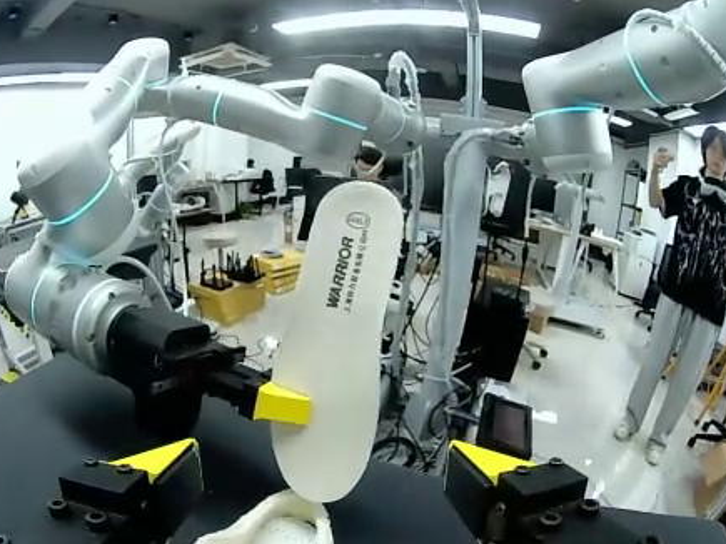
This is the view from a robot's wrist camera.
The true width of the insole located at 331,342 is 2.7 inches.
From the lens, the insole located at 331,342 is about 9.6 inches away.
